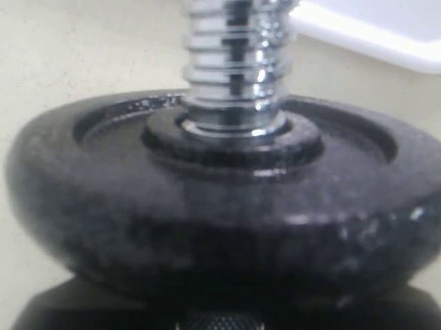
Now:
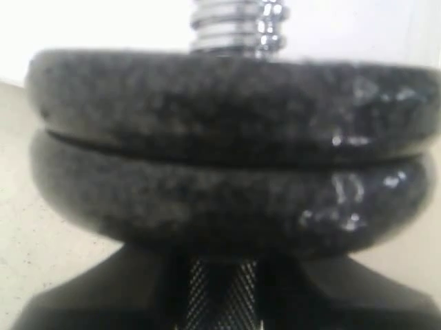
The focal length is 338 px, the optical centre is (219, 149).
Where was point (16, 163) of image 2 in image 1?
[35, 38]
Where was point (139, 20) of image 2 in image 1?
out of view
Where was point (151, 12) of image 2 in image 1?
out of view
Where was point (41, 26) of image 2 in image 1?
out of view
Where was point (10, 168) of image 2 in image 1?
[30, 43]
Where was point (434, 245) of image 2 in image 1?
out of view
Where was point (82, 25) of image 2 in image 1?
out of view
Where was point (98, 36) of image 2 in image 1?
out of view
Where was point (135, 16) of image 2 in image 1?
out of view
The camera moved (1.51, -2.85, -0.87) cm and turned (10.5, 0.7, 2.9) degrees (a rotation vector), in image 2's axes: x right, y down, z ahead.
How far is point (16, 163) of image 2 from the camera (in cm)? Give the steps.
In image 1: (35, 38)
Lens distortion: small
Corrected for the turn = (35, 38) rotated by (-10.5, -0.7, -2.9) degrees = (33, 112)
Parallax in y = 112 - 163 = -51 px
Pixels from centre = 112 - 149 = -37 px
Depth = (focal length * move down - pixels from centre * move ahead) / parallax = (338 * (-2.85) - (-37) * (-0.87)) / (-51) = (-963.3 - 32.19) / (-51) = -995.49 / (-51) = 19.5 cm
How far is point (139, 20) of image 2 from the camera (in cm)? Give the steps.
In image 1: out of view, so can't triangulate
Depth by eye ~ 21.9 cm
